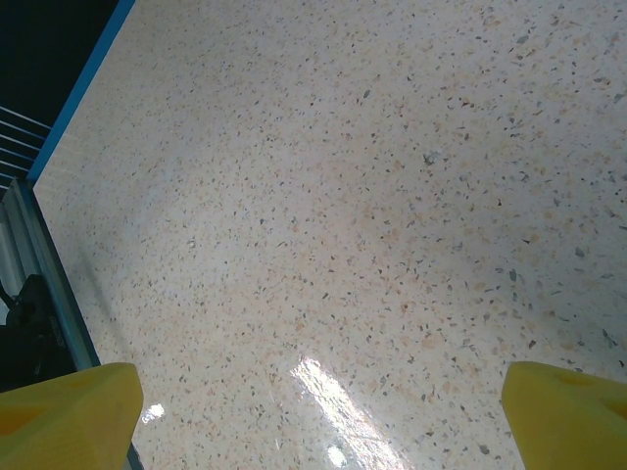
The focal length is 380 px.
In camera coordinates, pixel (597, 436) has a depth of 6 cm.
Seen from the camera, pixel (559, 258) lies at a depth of 16 cm.
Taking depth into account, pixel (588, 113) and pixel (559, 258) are 7 cm apart.
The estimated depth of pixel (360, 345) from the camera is 20 cm.
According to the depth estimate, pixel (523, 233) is 17 cm from the camera.
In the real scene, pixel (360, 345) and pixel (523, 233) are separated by 10 cm, point to point.
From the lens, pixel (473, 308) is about 17 cm away.
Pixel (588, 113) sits 16 cm from the camera.
